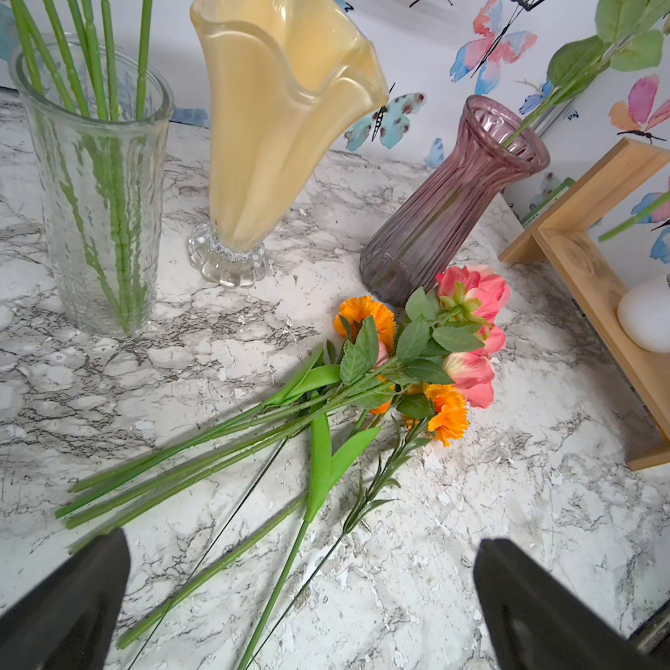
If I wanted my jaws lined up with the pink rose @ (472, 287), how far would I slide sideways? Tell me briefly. It's 7.7 inches right.
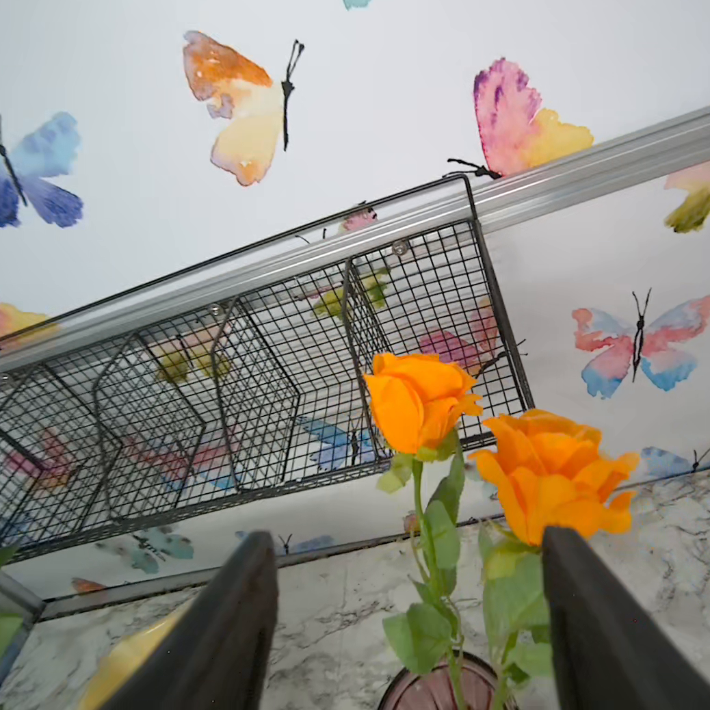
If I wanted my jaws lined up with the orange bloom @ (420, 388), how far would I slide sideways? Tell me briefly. It's 0.4 inches right.
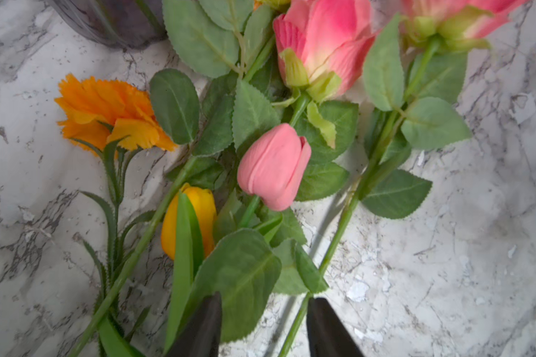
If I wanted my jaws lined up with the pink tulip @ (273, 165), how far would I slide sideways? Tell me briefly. It's 0.2 inches right.
